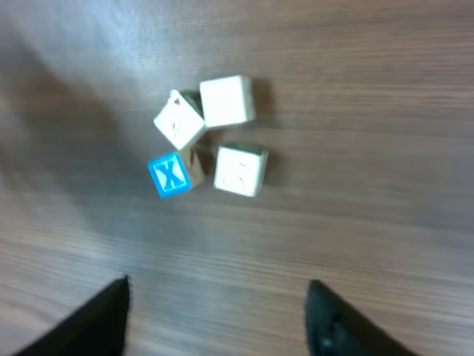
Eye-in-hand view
- true width of the airplane cube at (226, 92) (centimetres): 3.3
- distance from the airplane cube at (226, 92) to the animal cube at (242, 158) (centimetres): 4.5
